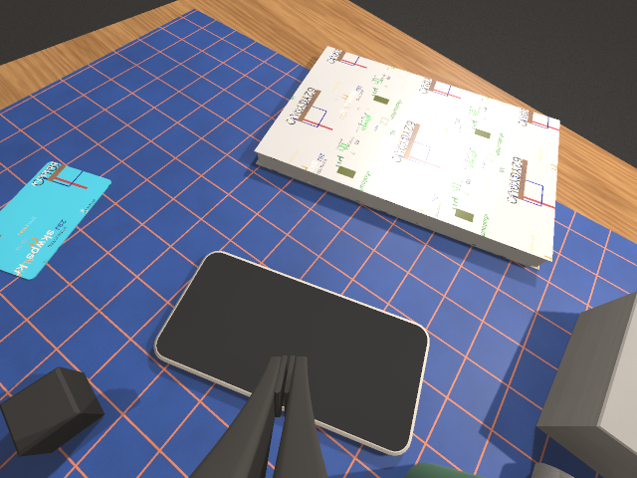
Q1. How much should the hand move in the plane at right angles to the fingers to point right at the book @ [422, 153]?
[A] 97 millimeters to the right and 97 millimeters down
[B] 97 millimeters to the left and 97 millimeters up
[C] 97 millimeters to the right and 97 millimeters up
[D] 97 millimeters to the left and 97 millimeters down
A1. C

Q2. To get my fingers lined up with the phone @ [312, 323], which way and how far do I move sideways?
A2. 7 millimeters to the right

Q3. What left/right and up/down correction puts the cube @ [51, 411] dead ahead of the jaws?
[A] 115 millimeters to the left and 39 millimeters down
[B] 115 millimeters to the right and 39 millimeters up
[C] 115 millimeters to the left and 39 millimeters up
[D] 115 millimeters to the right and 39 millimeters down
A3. A

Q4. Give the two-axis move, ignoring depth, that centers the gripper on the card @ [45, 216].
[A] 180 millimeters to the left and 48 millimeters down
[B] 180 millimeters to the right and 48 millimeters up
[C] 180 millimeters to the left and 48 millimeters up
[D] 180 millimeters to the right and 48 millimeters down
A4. C

